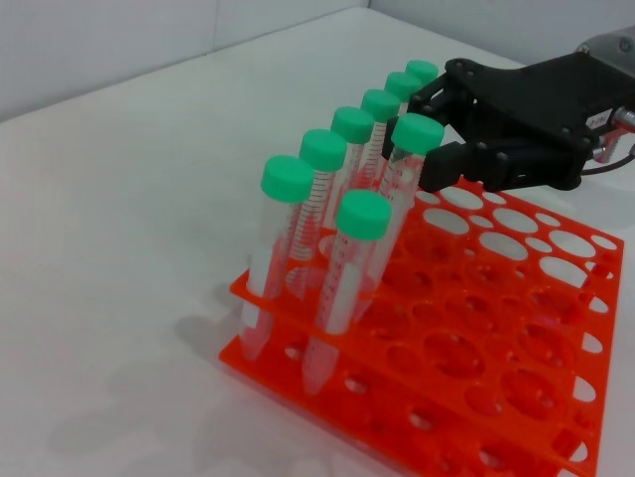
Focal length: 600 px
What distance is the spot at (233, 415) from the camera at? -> 28.4 cm
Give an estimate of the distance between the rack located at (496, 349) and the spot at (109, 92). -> 38.6 cm
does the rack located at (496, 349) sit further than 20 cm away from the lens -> yep
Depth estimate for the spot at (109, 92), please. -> 51.5 cm
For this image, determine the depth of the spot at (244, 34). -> 68.1 cm
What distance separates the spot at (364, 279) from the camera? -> 26.7 cm
